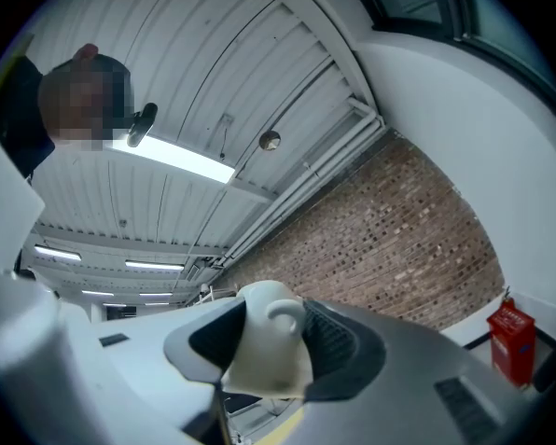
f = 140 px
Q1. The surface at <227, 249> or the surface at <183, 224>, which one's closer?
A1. The surface at <183, 224>

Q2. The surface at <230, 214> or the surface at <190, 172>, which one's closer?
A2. The surface at <190, 172>

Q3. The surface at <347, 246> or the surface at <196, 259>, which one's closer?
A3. The surface at <347, 246>

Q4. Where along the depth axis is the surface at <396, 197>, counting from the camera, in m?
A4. 1.20 metres

